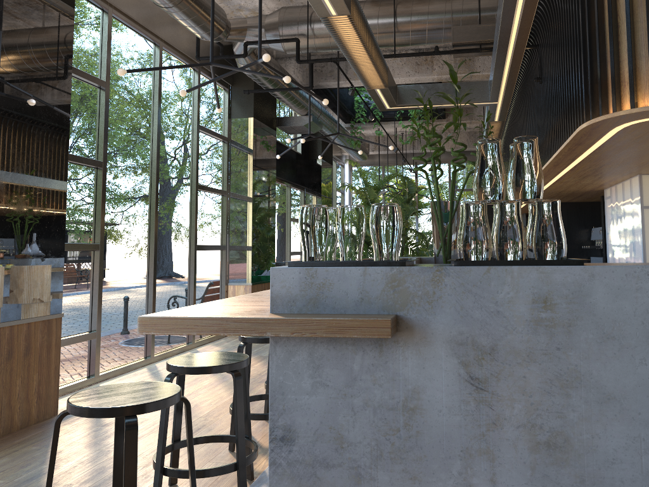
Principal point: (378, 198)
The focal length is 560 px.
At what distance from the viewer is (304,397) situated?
1812mm

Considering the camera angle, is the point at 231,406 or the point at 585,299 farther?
the point at 231,406

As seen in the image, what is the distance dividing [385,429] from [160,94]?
5.90 metres

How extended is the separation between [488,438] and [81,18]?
18.0ft

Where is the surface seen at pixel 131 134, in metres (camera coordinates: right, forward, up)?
(-2.71, 6.18, 0.71)

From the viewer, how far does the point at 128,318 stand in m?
6.06

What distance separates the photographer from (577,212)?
374 inches

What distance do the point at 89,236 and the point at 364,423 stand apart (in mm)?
4610

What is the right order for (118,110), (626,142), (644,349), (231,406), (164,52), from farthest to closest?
1. (164,52)
2. (118,110)
3. (626,142)
4. (231,406)
5. (644,349)

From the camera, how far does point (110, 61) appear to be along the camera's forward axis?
18.9ft

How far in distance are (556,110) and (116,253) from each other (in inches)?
181

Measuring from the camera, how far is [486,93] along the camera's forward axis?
405 centimetres

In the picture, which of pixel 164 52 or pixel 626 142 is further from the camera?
pixel 164 52

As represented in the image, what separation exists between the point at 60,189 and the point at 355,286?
363 cm

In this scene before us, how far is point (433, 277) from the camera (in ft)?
5.84

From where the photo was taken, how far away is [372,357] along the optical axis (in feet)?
5.86

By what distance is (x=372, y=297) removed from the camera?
1.81m

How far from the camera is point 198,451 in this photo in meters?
3.54

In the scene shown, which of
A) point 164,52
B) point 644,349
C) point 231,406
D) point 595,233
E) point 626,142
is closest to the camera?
point 644,349

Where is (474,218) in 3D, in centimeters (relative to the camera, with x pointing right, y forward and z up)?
(31, 183, -7)

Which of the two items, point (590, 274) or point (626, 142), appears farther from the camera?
point (626, 142)

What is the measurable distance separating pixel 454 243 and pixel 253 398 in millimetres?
1794

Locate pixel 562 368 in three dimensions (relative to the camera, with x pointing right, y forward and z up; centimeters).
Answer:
(56, 169, -51)
